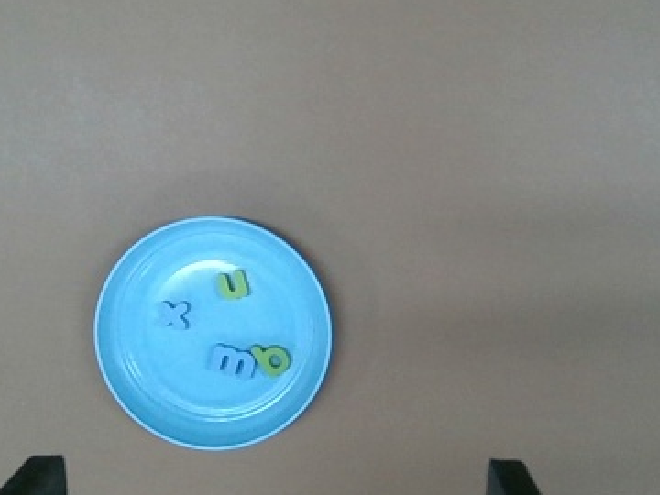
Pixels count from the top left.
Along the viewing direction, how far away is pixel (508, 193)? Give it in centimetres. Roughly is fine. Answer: 61
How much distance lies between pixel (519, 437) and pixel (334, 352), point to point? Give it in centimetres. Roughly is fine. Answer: 18
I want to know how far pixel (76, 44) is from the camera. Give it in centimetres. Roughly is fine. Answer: 59
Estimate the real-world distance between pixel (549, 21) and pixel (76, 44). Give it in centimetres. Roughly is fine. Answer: 40
